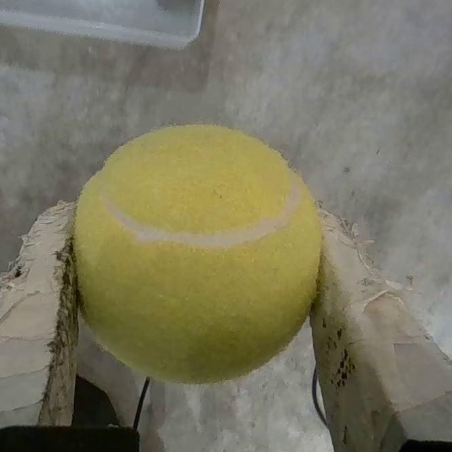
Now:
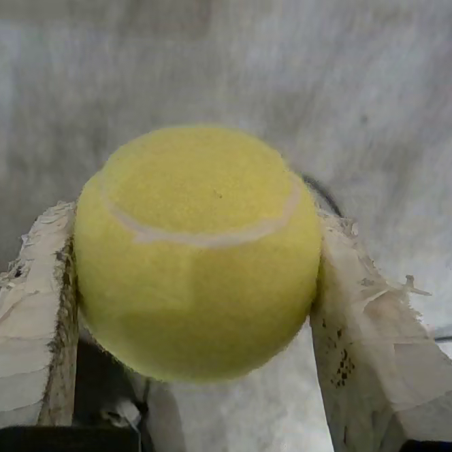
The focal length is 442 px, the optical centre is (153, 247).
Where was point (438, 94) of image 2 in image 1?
[413, 150]
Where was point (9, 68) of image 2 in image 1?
[23, 109]
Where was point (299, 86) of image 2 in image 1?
[287, 137]
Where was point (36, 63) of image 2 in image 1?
[48, 106]
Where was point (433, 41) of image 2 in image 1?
[406, 104]
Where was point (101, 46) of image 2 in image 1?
[109, 94]
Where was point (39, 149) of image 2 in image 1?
[44, 184]
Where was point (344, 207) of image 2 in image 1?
hidden
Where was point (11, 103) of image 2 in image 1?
[22, 141]
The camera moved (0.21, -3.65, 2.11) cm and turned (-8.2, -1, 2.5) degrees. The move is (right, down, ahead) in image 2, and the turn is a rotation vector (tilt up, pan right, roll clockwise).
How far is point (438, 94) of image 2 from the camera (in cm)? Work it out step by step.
Same point in image 1: (413, 150)
Lens distortion: too large to triangulate
Depth by eye ≈ 48.3 cm
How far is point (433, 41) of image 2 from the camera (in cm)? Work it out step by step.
Same point in image 1: (406, 104)
Lens distortion: too large to triangulate
Depth by eye ≈ 46.8 cm
